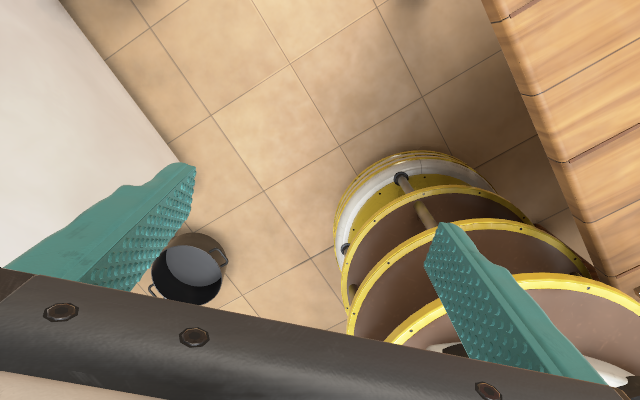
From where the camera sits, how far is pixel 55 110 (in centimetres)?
99.9

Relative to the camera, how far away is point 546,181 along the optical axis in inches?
59.67

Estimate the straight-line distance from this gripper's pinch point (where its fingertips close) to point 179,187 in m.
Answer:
0.061

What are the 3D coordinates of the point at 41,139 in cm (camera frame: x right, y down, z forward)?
(-61.9, -13.5, 90.5)

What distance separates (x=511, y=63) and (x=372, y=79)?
2.498 feet

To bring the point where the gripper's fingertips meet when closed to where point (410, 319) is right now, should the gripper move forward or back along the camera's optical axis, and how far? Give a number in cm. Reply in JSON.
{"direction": "forward", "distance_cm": 48.4}

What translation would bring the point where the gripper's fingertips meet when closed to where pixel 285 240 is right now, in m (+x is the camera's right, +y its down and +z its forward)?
(-0.133, 0.150, 1.409)

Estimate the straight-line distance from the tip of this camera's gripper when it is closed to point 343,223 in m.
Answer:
1.178

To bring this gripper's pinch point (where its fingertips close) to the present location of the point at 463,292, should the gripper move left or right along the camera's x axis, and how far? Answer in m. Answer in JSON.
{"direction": "right", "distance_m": 0.055}

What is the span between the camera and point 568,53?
624mm

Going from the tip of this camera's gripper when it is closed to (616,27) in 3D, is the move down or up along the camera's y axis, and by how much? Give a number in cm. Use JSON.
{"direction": "up", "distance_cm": 26.8}

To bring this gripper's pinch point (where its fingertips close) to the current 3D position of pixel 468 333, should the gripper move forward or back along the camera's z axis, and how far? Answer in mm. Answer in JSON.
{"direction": "back", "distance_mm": 47}

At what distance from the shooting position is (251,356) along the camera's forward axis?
0.064 m

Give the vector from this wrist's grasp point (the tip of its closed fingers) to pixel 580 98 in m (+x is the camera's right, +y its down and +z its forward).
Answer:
(0.417, -0.170, 0.462)

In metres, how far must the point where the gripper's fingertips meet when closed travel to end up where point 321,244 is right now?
1.426

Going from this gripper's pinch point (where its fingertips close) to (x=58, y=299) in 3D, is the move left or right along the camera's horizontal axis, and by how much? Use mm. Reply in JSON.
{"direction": "left", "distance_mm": 40}

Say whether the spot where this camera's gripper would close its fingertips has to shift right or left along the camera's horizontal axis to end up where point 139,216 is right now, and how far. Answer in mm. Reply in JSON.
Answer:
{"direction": "left", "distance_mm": 52}

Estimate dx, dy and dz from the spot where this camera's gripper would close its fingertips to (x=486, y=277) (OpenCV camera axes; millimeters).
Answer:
(60, 19, -45)

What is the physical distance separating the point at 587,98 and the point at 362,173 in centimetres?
82.1

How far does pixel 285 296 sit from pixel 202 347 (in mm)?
1667
